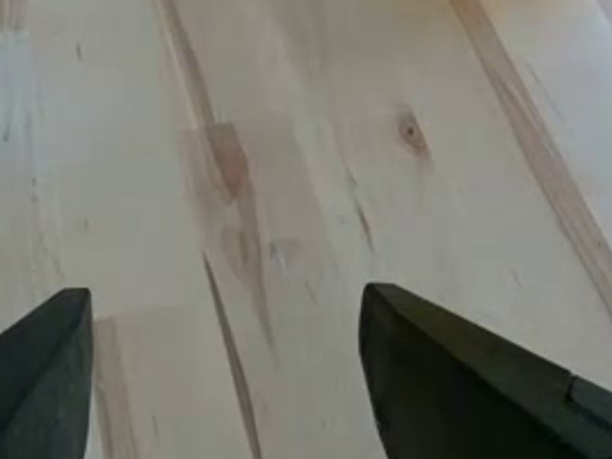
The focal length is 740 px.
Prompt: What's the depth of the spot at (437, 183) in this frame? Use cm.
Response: ~27 cm.

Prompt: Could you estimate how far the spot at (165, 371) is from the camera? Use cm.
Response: ~23 cm.

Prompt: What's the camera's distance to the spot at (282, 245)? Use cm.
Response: ~26 cm.

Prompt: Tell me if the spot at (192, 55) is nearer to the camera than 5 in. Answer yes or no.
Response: No.

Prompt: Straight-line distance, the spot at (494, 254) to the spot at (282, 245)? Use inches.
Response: ~3 in.

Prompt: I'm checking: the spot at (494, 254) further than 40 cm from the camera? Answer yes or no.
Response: No.

